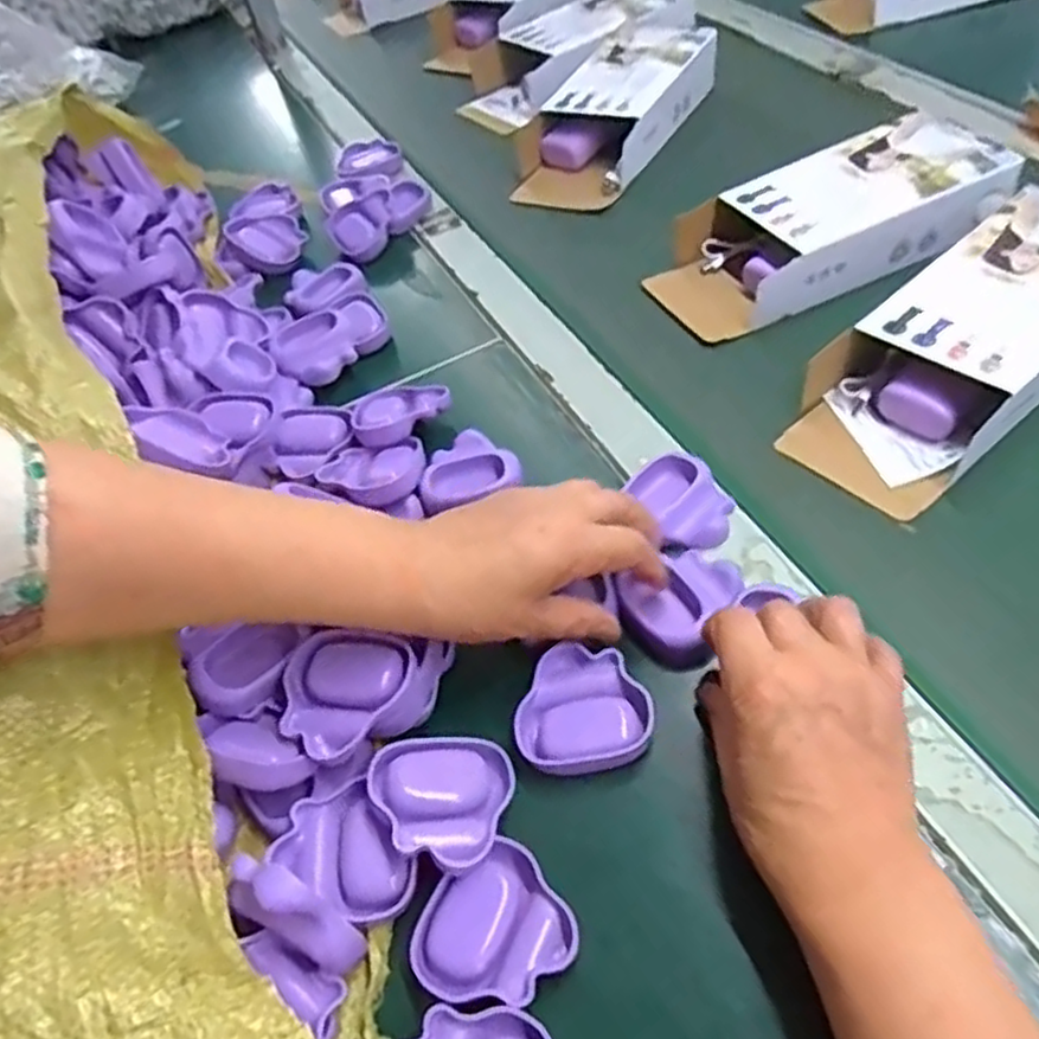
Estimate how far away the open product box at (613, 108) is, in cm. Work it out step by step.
Endpoints: (700, 27), (538, 207)
Physical size: about 22.3 cm
Size in the image = sqrt((700 - 538)^2 + (207 - 27)^2) = 242 px
Focal length: about 820 px
Distance = focal length * physical size / size in the image = 820 * 22.3 / 242 = 75.6 cm
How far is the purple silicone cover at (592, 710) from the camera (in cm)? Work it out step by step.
Endpoints: (514, 714), (653, 713)
Physical size: about 6.6 cm
Size in the image = sqrt((653 - 514)^2 + (714 - 713)^2) = 139 px
Distance = focal length * physical size / size in the image = 820 * 6.6 / 139 = 38.9 cm
